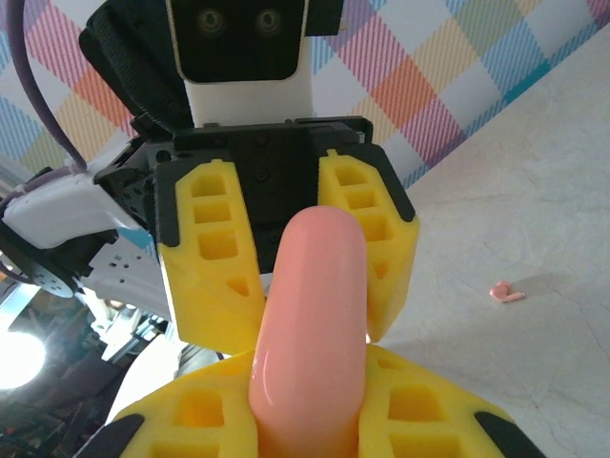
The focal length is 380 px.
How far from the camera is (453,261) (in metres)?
0.48

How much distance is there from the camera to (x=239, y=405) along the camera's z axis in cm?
6.6

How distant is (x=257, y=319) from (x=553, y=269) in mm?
395

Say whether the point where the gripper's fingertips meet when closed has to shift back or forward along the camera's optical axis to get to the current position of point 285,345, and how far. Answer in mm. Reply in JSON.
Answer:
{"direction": "back", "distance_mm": 28}

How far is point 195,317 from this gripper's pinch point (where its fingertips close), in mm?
32

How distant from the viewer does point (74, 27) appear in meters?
0.56

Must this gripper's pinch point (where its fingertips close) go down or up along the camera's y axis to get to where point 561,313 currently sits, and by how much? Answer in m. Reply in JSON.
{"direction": "down", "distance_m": 0.042}

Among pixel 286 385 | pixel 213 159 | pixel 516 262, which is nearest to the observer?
pixel 286 385

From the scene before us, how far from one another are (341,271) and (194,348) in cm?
89.1

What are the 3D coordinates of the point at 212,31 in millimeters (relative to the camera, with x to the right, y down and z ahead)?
(-28, -62, 117)

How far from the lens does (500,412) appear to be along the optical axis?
2.43 inches

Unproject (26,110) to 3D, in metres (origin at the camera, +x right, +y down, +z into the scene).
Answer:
(-0.451, -0.197, 0.609)

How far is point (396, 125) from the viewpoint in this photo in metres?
0.67

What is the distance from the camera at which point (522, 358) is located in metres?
0.34

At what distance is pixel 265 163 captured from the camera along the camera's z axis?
0.15 m

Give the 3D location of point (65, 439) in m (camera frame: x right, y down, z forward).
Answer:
(-1.970, 1.750, 3.108)

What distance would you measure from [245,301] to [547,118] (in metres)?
0.59

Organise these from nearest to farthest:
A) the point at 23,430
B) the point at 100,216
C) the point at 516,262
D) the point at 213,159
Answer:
1. the point at 213,159
2. the point at 100,216
3. the point at 516,262
4. the point at 23,430

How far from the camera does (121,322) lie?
49.74 inches

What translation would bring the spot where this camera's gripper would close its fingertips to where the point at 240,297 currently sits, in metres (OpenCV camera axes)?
(-0.016, -0.018, 0.000)

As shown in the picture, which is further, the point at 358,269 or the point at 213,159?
the point at 213,159

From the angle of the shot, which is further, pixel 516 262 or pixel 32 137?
pixel 32 137

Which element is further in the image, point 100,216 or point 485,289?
point 485,289

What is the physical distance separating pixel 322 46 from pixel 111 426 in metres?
0.64

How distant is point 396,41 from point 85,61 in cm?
50.0

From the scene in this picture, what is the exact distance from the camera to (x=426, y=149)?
2.300 ft

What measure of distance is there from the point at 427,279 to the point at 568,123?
278 mm
